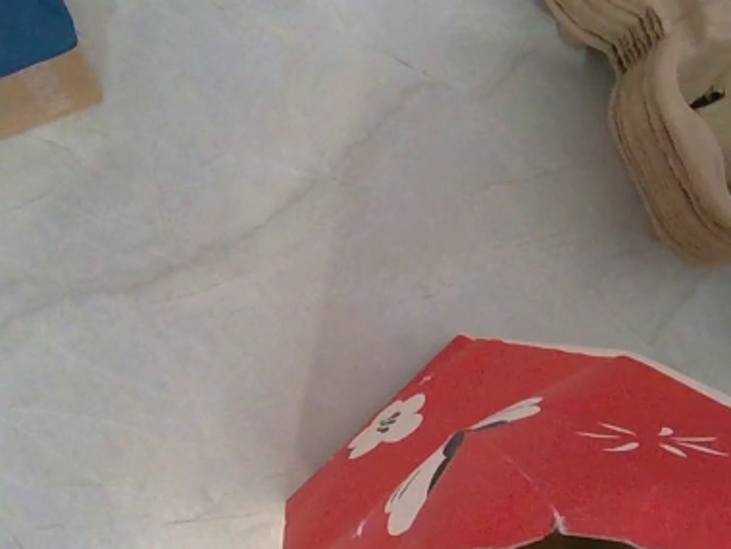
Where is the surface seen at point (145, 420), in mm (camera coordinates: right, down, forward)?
(-96, 64, 330)

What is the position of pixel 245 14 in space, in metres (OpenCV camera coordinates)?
(-0.057, -0.124, 0.370)

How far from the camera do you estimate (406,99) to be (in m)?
0.375

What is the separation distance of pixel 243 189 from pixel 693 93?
0.684ft

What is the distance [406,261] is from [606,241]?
103 millimetres

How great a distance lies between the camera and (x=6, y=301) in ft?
1.085

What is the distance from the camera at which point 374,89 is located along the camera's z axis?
0.373 m

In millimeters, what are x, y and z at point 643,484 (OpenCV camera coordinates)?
(34, 25, 89)

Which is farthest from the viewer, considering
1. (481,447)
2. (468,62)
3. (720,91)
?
(468,62)

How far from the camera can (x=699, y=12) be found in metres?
0.313

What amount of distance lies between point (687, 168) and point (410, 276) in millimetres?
129

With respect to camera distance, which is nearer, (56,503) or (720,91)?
(56,503)

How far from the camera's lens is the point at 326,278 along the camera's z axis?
0.353 metres

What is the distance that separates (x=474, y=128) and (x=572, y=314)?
0.340 ft

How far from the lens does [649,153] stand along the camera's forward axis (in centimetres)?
32.1

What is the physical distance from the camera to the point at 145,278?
0.341 meters

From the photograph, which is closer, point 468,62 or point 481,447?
point 481,447

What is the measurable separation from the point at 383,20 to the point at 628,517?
0.334 m

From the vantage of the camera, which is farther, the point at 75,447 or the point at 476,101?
the point at 476,101

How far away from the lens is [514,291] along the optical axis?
1.196ft

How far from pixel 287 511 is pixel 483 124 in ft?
0.678

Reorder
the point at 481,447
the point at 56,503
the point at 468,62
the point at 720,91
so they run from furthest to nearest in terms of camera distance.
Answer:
1. the point at 468,62
2. the point at 720,91
3. the point at 56,503
4. the point at 481,447

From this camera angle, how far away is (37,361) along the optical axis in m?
0.328
